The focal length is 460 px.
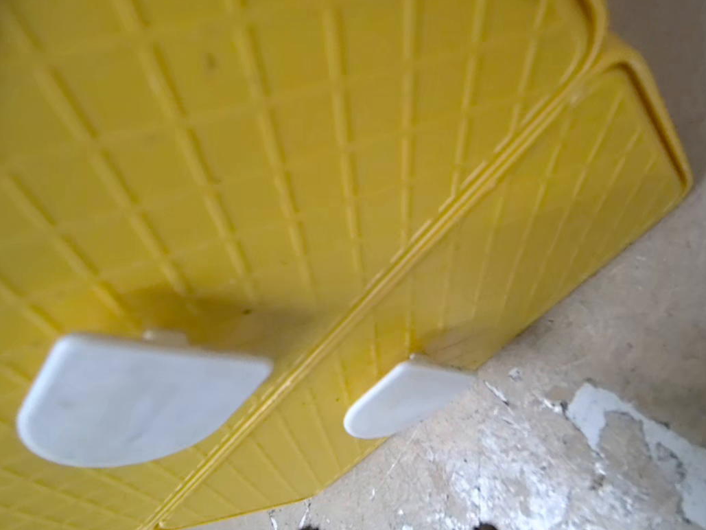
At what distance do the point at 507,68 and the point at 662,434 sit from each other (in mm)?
108

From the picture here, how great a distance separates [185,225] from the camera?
0.229ft

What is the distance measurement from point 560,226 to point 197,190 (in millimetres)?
83

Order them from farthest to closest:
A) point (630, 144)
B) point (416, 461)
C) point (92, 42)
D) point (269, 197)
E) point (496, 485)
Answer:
point (416, 461) → point (496, 485) → point (630, 144) → point (269, 197) → point (92, 42)

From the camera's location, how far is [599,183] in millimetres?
100

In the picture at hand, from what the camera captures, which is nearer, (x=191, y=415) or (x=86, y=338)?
(x=86, y=338)

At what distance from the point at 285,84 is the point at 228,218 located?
0.02 metres

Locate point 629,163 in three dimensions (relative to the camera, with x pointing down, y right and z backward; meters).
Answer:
(-0.021, 0.062, -0.099)

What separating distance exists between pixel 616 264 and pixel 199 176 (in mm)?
125

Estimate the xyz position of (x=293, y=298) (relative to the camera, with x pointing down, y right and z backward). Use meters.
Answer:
(0.006, -0.011, -0.091)

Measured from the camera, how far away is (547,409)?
0.14 metres

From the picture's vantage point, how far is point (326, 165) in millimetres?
71

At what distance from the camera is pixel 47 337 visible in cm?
7.6

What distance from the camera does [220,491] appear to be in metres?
0.15

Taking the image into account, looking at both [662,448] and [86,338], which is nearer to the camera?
[86,338]

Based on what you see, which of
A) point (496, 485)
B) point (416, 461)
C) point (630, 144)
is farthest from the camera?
point (416, 461)

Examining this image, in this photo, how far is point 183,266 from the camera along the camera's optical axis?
76 mm

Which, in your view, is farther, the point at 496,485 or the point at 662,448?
the point at 496,485

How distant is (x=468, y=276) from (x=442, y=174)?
35 millimetres

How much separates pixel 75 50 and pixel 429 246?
0.06m

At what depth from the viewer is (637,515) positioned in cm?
12.1

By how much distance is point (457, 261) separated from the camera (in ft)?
0.34

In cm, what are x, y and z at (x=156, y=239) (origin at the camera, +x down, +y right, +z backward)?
(-0.3, -2.8, -7.0)
